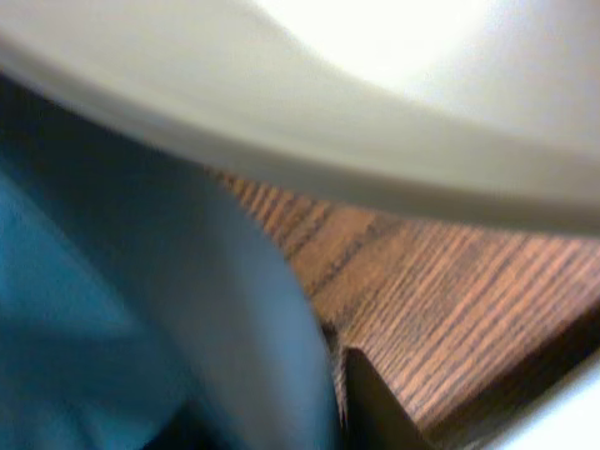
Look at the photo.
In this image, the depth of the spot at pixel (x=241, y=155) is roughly 9 centimetres.
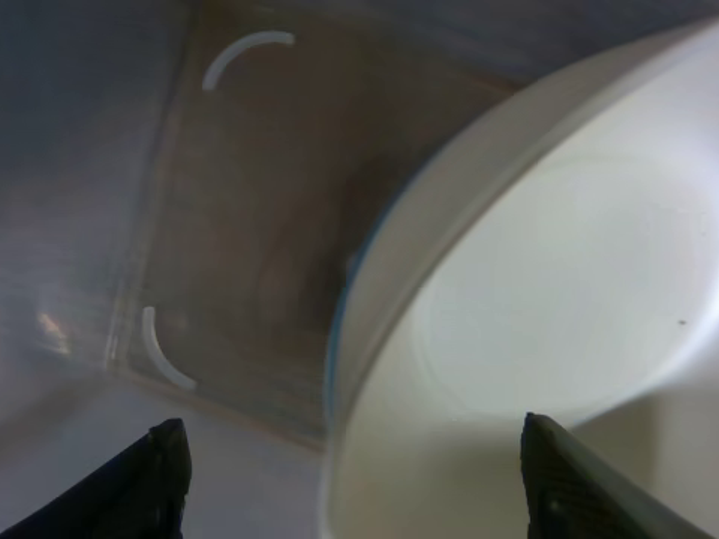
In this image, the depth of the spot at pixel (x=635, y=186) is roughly 15 centimetres.
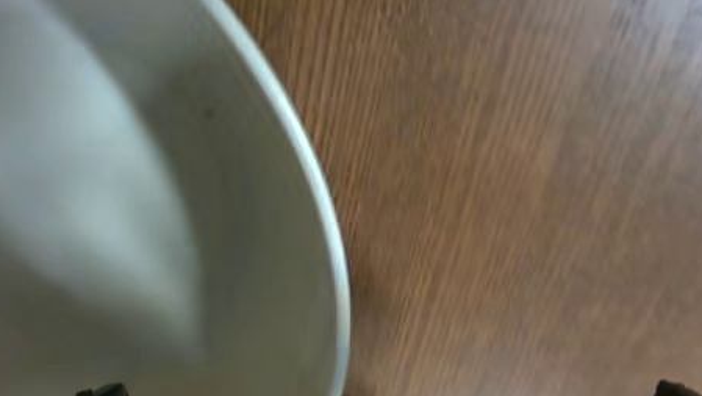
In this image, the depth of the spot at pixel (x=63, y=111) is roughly 14 centimetres.
